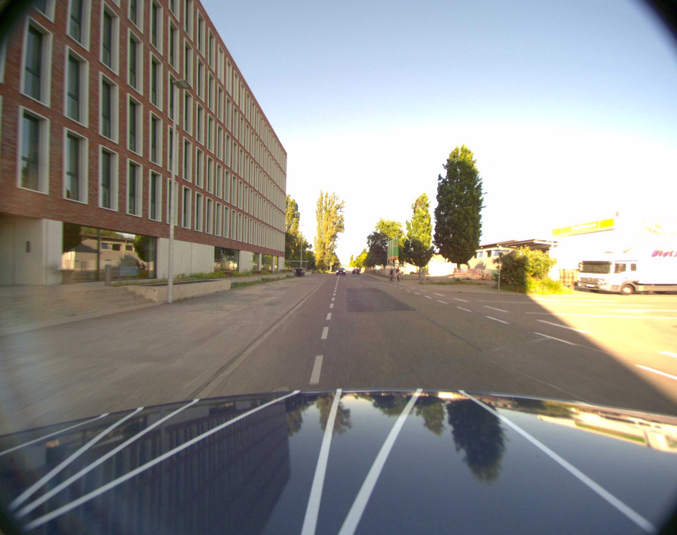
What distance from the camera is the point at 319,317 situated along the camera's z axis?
803cm

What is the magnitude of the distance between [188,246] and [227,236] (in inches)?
222

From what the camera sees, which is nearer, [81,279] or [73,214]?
[73,214]

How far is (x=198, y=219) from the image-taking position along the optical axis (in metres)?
18.6

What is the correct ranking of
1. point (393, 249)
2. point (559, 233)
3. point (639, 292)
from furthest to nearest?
1. point (393, 249)
2. point (559, 233)
3. point (639, 292)

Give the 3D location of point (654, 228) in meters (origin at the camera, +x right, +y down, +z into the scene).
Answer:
(32.29, -4.29, 24.36)

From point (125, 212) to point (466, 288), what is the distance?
25921mm

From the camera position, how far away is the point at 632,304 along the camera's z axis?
555 inches

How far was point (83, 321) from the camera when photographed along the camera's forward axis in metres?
6.68

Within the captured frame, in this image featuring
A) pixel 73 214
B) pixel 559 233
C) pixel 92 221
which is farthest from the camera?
pixel 559 233

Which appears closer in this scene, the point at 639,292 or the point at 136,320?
the point at 136,320

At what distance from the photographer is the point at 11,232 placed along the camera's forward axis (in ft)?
30.4

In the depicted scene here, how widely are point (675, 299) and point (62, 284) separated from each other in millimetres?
35348

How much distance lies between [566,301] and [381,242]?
35899mm

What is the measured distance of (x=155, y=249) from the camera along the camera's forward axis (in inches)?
576

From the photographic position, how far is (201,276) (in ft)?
52.3

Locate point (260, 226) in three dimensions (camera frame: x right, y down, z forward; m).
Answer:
(-10.26, -5.58, 30.58)

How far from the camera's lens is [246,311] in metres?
8.82

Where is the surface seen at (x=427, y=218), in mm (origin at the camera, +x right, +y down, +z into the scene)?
(13811, -8149, 37484)

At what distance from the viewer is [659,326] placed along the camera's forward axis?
8217 mm

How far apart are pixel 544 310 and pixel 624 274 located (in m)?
11.8

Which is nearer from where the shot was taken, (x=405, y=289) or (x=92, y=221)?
(x=92, y=221)

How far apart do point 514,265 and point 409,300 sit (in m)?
13.6
